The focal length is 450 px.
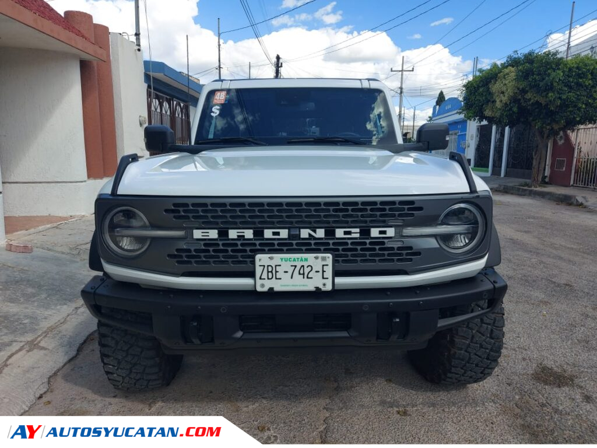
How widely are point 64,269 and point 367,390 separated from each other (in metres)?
3.57

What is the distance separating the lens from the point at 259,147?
9.89ft

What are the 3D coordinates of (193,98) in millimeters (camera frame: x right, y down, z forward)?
(-4305, -5140, 18578)

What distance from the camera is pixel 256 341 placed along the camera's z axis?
2053mm

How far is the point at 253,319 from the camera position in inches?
82.3

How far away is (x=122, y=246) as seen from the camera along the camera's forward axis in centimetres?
210

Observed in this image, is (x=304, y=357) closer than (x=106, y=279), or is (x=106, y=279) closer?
(x=106, y=279)

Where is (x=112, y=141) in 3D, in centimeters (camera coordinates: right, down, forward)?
(-363, -161, 888)

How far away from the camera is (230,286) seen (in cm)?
202

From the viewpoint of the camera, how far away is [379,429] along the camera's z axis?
2219 millimetres

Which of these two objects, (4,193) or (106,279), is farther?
(4,193)

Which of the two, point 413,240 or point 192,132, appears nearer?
point 413,240

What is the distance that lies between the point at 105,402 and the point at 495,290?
2.12m

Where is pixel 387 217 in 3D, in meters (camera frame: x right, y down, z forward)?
(0.40, -0.03, 2.03)

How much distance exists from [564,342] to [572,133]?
47.5ft

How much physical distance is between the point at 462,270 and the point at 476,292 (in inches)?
4.5

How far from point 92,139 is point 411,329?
7662mm

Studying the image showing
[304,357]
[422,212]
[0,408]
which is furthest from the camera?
[304,357]

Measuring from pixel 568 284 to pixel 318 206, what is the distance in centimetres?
377

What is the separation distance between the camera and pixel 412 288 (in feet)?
6.84

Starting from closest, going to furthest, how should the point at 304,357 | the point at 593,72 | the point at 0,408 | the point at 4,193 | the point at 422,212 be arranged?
the point at 422,212 → the point at 0,408 → the point at 304,357 → the point at 4,193 → the point at 593,72

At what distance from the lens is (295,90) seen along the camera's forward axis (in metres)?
3.59

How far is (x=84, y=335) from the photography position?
11.1 ft
